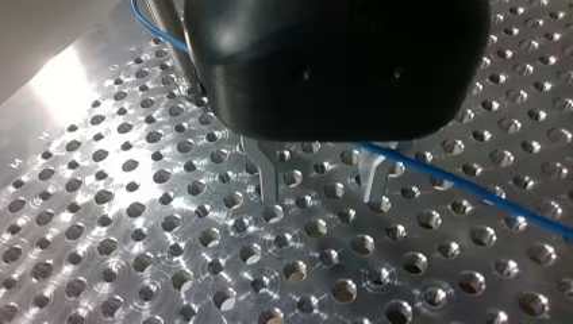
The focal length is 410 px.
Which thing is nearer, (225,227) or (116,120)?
(225,227)

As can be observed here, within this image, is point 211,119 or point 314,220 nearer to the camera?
point 314,220

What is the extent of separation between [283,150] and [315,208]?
0.036 meters

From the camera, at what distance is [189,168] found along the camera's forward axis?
7.87 inches

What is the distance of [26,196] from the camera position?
20.3cm

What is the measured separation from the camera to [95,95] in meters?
0.242

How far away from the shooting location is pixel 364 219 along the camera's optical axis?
0.168m

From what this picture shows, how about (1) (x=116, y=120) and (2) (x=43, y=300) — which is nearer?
(2) (x=43, y=300)

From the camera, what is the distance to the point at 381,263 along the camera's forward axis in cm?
15.6

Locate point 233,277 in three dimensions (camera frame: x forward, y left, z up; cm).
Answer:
(16.1, 2.3, -4.0)

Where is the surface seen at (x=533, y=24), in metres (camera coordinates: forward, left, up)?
(0.223, -0.131, 0.081)

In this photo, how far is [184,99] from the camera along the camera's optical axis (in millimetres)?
228

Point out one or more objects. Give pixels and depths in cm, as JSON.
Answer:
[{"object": "metal post", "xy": [162, 20], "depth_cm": 19.4}]

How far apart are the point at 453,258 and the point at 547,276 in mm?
31

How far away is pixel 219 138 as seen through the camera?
208 mm

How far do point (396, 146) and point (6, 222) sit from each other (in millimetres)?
186

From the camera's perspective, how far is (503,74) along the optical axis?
20.4 centimetres

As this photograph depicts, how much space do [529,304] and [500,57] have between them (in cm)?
12.9
